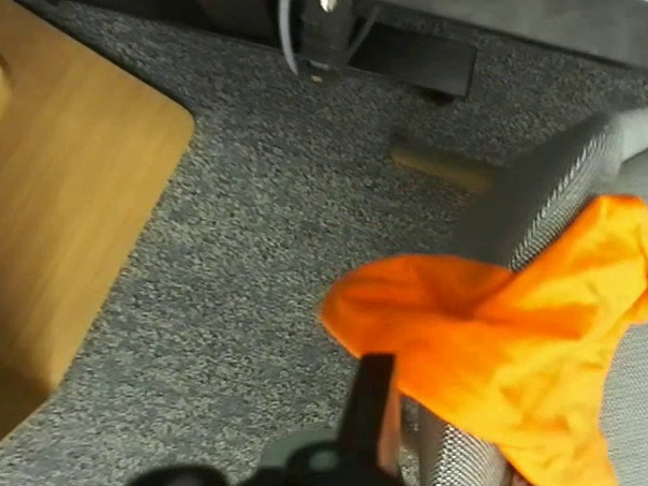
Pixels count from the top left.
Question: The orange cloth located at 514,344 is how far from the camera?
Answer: 339 mm

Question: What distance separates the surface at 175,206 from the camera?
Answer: 1167 mm

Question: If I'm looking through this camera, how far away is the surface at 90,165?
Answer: 1110 mm

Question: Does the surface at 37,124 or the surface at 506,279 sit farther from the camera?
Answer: The surface at 37,124

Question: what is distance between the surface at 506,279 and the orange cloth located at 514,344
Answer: 34 mm

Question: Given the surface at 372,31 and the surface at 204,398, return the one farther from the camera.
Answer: The surface at 204,398

